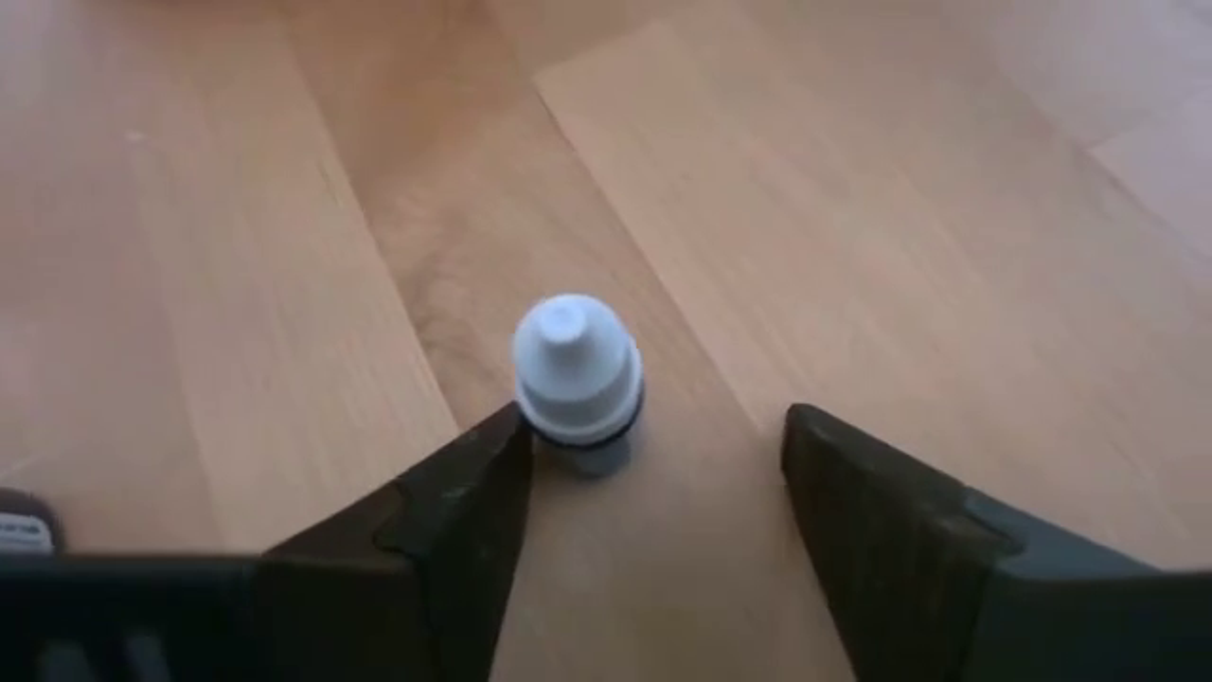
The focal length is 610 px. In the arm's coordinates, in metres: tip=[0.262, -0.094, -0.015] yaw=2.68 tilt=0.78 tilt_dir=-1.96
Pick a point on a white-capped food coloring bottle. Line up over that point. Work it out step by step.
White-capped food coloring bottle: pixel (574, 379)
Going straight down, the gripper lands at: (662, 441)
Offset right in the picture ≈ -0.012 m
Offset up in the picture ≈ 0.000 m
Picture right, in the arm's axes = (cos(yaw), sin(yaw)) = (cos(2.68), sin(2.68)) = (-0.895, 0.445)
Picture up, in the arm's axes = (-sin(yaw), cos(yaw)) = (-0.445, -0.895)
Move = offset right · picture right + offset up · picture up = -0.012 · (-0.895, 0.445) + 0.000 · (-0.445, -0.895) = (0.011, -0.005) m
Goal = tip + move = (0.262, -0.094) + (0.011, -0.005) = (0.273, -0.099) m
Distance to move = √(0.011² + (-0.005)²) = 0.012 m
Already lined up (within 0.02 m)? 0.012 < 0.02, so yes
